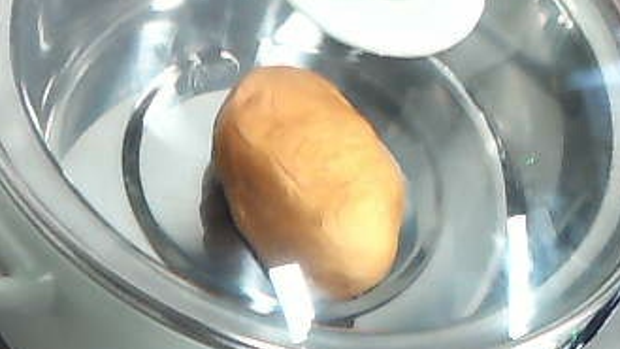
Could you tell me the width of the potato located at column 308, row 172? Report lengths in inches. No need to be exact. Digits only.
3
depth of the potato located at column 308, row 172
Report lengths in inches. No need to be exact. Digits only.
12
